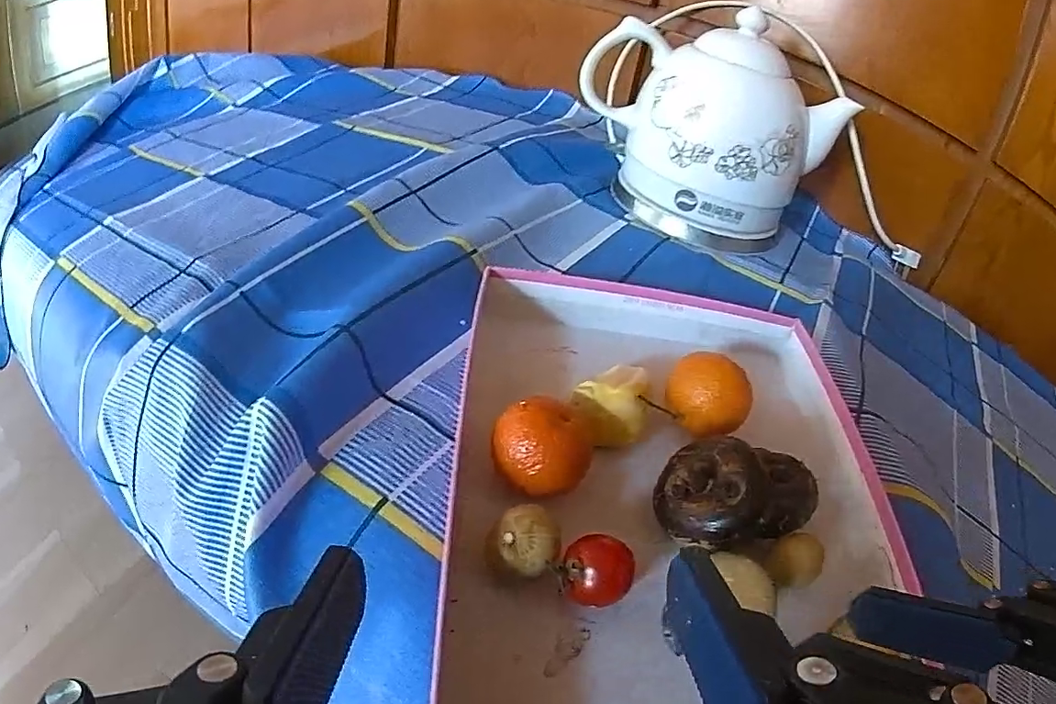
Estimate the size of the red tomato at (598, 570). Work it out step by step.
True span ≈ 2.6 cm
Edge pixels: (598, 533), (598, 608)
Apparent span = 608 − 533 = 75 px
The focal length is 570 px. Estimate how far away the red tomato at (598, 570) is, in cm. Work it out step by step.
Depth = focal length × true span / apparent span = 570 × 2.6 / 75 = 19.8 cm
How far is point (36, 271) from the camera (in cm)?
31.0
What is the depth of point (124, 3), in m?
1.461
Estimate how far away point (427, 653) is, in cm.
17.6
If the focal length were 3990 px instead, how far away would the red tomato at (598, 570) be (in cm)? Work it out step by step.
Depth = focal length × true span / apparent span = 3990 × 2.6 / 75 = 138.3 cm
